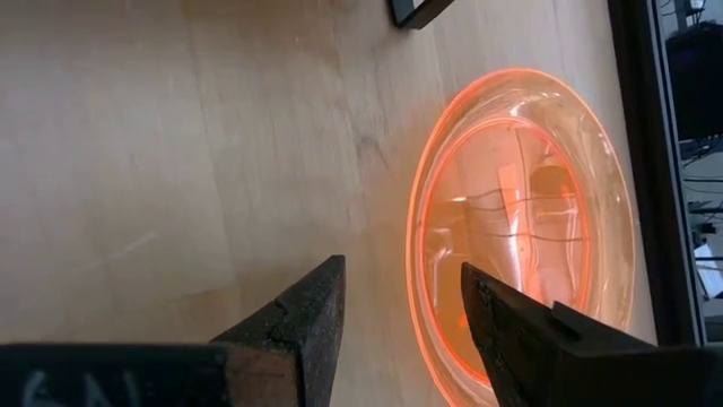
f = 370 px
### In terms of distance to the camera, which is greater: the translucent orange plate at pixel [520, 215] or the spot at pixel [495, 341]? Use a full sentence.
Of the translucent orange plate at pixel [520, 215] and the spot at pixel [495, 341], the camera is farther from the translucent orange plate at pixel [520, 215].

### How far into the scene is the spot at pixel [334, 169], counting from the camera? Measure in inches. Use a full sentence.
In this image, the depth of the spot at pixel [334, 169] is roughly 4.7 inches.

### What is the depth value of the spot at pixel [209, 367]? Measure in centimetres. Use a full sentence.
From the lens, the spot at pixel [209, 367] is about 3.6 centimetres away.

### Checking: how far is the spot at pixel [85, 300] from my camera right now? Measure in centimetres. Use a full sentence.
The distance from the camera to the spot at pixel [85, 300] is 8.4 centimetres.

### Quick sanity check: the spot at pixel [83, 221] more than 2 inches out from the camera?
Yes.

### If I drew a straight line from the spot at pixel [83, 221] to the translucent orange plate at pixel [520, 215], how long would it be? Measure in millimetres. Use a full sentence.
The real-world distance between the spot at pixel [83, 221] and the translucent orange plate at pixel [520, 215] is approximately 159 millimetres.

